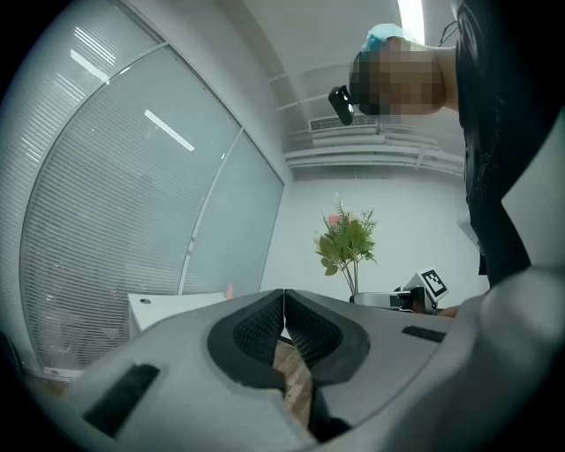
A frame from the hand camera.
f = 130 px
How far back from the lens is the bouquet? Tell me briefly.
Around 0.23 m.

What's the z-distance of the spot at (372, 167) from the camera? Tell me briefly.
Roughly 1.82 m from the viewpoint.

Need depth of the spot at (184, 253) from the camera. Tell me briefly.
Approximately 0.84 m.

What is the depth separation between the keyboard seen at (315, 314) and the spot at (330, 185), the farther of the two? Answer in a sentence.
I'd need a view that shows the keyboard, and this one doesn't.

